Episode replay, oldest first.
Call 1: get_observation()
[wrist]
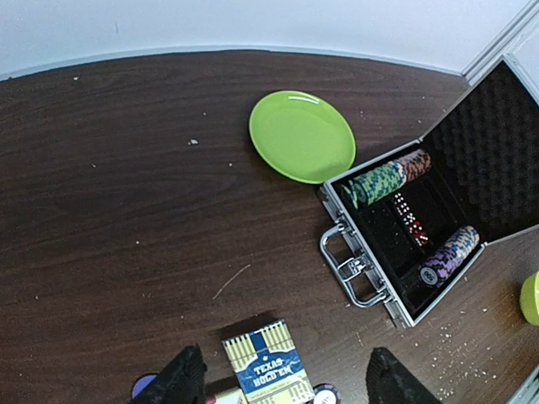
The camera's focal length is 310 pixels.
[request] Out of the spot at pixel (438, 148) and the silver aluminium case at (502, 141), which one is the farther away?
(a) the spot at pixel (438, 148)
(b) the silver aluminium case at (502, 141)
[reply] a
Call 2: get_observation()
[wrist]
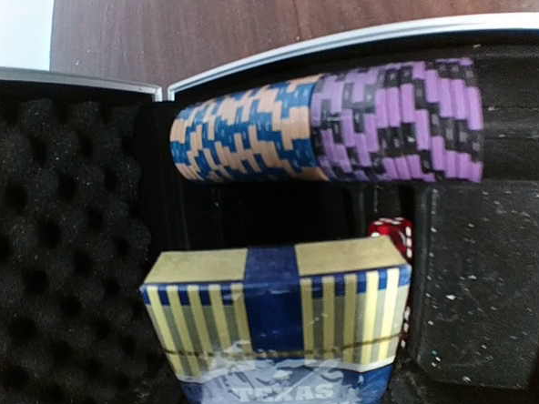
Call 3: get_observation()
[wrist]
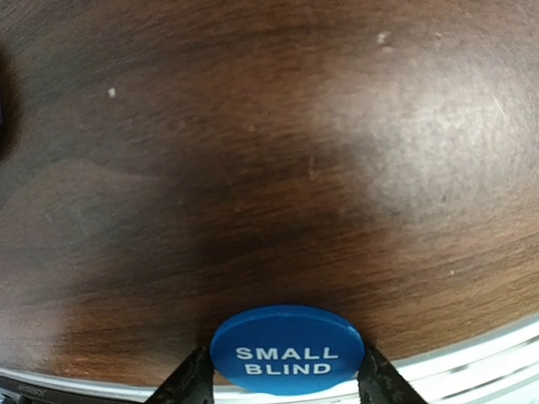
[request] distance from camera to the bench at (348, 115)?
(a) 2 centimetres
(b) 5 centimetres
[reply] b
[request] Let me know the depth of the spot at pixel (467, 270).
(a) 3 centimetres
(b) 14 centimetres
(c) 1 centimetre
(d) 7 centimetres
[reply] d
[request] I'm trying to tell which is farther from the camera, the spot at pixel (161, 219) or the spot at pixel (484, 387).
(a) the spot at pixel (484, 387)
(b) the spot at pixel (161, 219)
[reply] a
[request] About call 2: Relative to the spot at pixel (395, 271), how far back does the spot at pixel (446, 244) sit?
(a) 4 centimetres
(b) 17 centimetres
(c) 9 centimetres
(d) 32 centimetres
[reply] a
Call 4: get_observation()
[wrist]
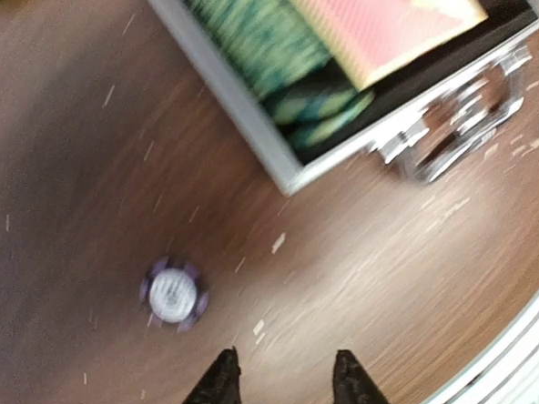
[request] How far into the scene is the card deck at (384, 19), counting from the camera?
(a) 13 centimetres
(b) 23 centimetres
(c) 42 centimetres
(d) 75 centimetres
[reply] a
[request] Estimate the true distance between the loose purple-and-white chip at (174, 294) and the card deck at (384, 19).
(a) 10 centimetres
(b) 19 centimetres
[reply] b
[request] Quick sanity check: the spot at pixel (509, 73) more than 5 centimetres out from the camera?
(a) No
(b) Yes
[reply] b
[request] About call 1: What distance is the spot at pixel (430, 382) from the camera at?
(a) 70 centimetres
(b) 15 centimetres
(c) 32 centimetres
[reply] c
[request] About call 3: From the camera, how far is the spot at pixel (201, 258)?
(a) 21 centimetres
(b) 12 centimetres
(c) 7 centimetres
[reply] c
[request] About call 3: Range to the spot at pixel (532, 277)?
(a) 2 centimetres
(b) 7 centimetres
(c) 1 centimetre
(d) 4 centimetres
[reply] b
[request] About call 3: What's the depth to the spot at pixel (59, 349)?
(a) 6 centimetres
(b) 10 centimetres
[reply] b
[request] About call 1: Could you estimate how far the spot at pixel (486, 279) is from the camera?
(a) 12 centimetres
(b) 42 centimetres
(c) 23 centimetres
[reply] b
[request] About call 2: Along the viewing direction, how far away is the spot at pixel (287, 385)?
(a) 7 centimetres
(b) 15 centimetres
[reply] a
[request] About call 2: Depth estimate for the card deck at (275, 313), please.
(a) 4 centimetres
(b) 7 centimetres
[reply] b
